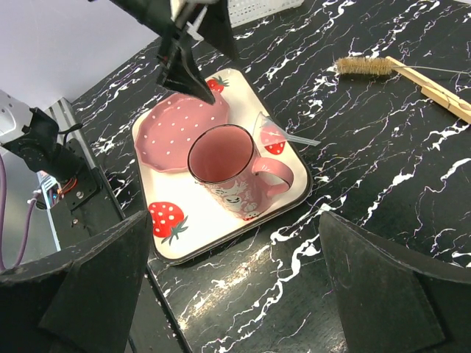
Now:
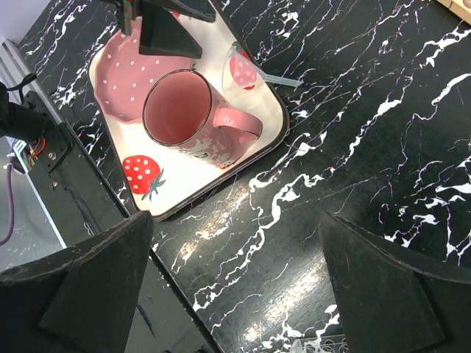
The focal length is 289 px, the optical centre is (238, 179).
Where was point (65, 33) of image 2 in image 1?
[116, 97]
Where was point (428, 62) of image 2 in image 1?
[434, 147]
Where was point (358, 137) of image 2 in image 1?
[375, 202]
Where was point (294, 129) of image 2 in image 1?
[316, 191]
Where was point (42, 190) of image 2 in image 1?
[60, 227]
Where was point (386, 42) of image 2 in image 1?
[397, 128]
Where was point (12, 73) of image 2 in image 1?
[59, 123]
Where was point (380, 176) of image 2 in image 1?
[398, 239]
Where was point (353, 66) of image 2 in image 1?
[370, 144]
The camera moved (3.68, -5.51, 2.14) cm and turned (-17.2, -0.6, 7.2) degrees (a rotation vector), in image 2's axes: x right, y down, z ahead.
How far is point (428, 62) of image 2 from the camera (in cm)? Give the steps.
In image 1: (434, 147)
Lens distortion: small
Corrected for the turn = (434, 147) rotated by (17.2, 0.6, -7.2) degrees = (446, 24)
Shift in y = 24 − 62 = -38 px
Pixels from centre = 24 − 179 = -155 px
Depth = (focal length × move down − pixels from centre × move ahead) ÷ shift = (289 × (-5.51) − (-155) × 2.14) ÷ (-38) = (-1592.39 − (-331.7)) ÷ (-38) = -1260.69 ÷ (-38) = 33.2 cm
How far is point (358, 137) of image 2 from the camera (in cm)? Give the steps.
In image 1: (375, 202)
Lens distortion: small
Corrected for the turn = (375, 202) rotated by (17.2, 0.6, -7.2) degrees = (379, 96)
Shift in y = 96 − 137 = -41 px
Pixels from centre = 96 − 179 = -83 px
Depth = (focal length × move down − pixels from centre × move ahead) ÷ shift = (289 × (-5.51) − (-83) × 2.14) ÷ (-41) = (-1592.39 − (-177.62)) ÷ (-41) = -1414.77 ÷ (-41) = 34.5 cm
